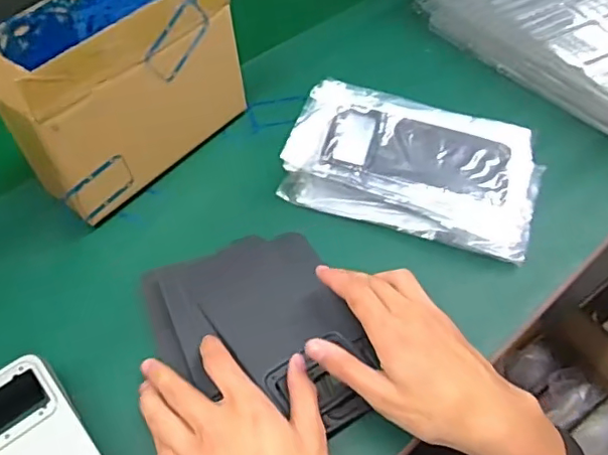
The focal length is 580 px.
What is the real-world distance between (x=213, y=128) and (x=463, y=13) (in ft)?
0.99

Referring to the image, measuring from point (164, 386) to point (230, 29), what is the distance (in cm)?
30.0

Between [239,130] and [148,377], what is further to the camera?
[239,130]

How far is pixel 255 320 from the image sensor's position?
0.43 meters

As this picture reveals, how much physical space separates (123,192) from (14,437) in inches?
8.36

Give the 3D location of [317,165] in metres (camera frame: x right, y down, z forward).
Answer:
(0.011, -0.052, 0.486)

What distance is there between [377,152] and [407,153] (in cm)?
2.5

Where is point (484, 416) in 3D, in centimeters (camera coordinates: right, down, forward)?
(10.8, 11.2, 34.3)

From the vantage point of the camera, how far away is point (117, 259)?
481mm

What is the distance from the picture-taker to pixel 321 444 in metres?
0.35

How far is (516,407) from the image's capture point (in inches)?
13.87

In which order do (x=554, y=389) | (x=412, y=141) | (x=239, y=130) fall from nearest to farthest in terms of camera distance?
(x=412, y=141)
(x=239, y=130)
(x=554, y=389)

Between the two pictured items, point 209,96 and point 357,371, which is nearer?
point 357,371

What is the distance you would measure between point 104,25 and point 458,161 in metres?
0.30

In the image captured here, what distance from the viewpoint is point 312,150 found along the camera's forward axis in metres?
0.49

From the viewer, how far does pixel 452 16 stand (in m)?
0.63

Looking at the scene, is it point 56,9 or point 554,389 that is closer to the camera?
point 56,9

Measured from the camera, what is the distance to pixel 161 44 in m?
0.45

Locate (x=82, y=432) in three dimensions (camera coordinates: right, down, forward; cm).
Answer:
(-13.8, 12.8, 35.9)

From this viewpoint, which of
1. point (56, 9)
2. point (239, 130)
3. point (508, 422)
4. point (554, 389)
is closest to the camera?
point (508, 422)

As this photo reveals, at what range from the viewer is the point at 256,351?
416 millimetres

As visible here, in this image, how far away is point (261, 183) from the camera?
1.691 feet

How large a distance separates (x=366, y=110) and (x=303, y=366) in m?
0.24
